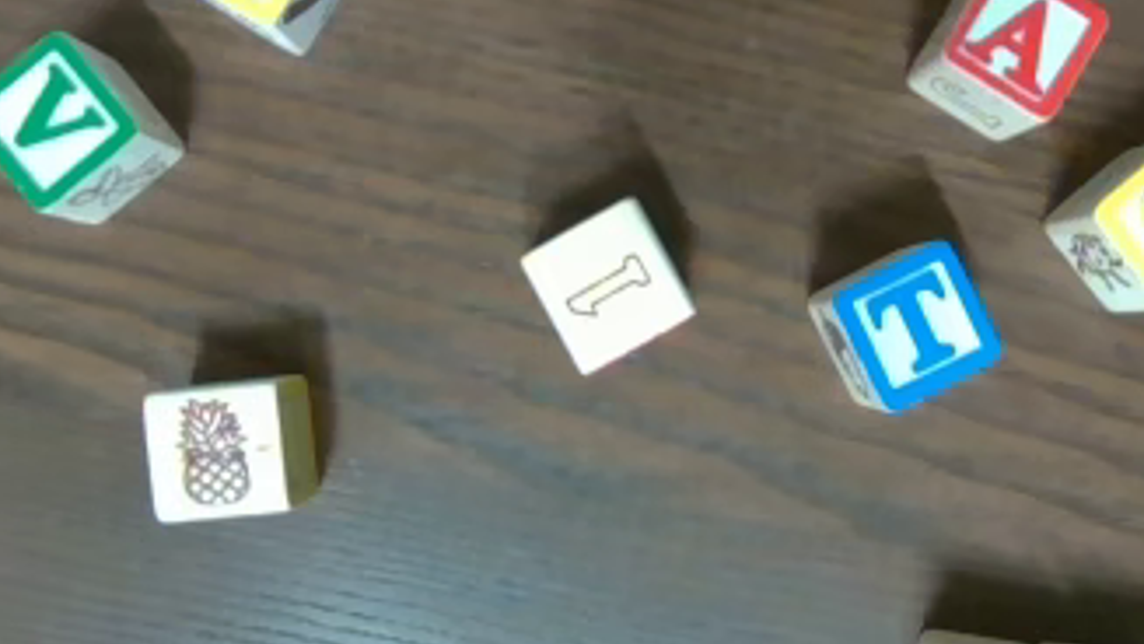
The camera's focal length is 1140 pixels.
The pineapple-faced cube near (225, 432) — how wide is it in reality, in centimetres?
3.6cm
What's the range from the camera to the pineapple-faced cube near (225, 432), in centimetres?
25.5cm
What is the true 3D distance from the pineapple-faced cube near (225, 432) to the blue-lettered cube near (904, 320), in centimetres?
15.5cm
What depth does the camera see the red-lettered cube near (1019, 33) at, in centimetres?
25.5cm
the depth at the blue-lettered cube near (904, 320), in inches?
10.1in
